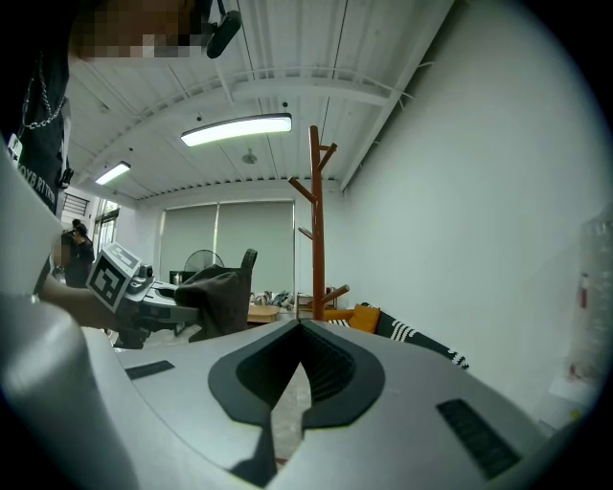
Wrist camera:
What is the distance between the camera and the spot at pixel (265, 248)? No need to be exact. About 108 in
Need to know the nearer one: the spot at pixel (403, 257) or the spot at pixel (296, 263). The spot at pixel (403, 257)
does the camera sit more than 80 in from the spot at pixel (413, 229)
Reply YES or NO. NO
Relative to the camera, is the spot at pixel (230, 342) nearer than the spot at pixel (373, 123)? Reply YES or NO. YES
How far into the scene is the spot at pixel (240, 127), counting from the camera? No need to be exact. About 42 in
